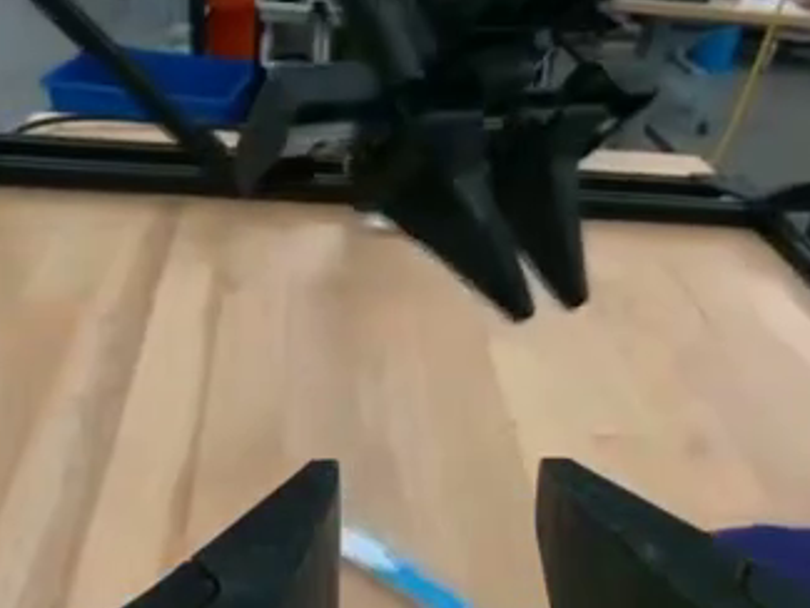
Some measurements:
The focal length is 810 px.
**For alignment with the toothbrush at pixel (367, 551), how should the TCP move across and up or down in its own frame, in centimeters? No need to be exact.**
left: 1 cm, then down: 18 cm

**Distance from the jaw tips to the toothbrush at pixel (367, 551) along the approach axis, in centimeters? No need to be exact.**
25 cm

